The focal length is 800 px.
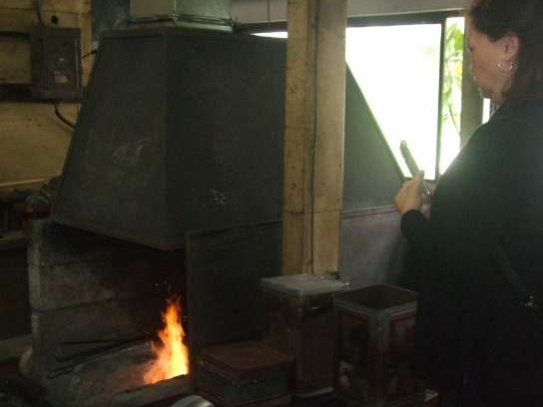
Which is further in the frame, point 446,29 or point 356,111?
point 446,29

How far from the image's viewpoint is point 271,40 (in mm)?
3927

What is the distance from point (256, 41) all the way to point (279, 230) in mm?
934

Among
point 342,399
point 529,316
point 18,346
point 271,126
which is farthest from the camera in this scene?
point 18,346

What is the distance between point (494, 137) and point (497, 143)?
0.02 meters

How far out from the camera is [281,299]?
3.27 metres

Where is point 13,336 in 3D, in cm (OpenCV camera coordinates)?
(-155, 80, 475)

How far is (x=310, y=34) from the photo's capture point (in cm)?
324

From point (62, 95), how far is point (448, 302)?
3951mm

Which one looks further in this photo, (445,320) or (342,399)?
(342,399)

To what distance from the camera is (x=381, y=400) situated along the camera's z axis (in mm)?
3082

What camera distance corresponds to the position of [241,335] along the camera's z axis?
3494mm

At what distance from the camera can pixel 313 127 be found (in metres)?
3.28

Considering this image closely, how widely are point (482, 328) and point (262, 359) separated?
160cm

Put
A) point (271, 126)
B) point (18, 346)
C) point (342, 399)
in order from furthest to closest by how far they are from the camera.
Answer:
point (18, 346) → point (271, 126) → point (342, 399)

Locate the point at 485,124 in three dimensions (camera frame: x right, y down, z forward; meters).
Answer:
(0.47, -0.17, 1.77)

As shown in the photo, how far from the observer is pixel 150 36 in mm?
3608

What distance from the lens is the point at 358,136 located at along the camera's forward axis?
4208 millimetres

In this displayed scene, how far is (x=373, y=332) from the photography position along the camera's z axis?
305 cm

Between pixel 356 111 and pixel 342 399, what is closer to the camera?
pixel 342 399

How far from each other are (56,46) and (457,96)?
2.62 metres

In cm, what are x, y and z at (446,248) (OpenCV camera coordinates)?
(38, 10, 175)

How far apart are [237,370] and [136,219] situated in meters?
0.84
